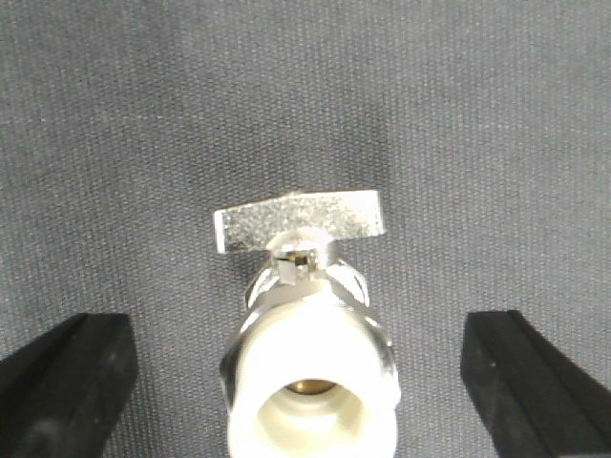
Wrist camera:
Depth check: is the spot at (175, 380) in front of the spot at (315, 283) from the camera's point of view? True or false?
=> False.
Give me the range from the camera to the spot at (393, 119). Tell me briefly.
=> It's about 6.8 in away.
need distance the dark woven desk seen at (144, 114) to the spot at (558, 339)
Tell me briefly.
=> ~6.8 in
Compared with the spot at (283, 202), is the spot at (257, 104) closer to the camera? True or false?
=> False.
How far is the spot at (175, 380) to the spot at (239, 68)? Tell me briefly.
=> About 4.5 in apart.
